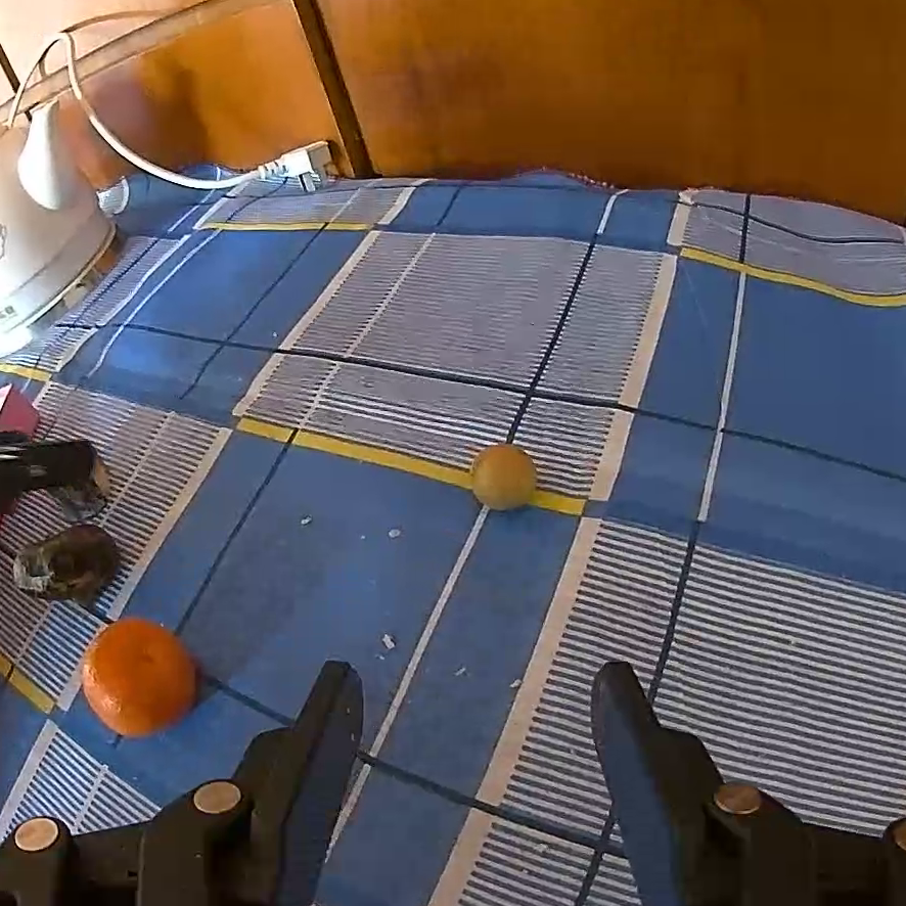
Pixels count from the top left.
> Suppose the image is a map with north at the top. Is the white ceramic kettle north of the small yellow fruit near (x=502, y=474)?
Yes
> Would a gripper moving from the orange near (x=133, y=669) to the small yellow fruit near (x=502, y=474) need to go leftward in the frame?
No
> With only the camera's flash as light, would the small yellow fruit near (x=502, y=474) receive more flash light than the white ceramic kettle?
Yes
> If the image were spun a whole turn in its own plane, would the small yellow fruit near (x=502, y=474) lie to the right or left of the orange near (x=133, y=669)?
Right
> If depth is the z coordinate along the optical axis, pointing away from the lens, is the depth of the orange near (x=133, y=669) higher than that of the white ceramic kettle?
No
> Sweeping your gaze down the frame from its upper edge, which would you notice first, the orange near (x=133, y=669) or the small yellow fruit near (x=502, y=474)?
The small yellow fruit
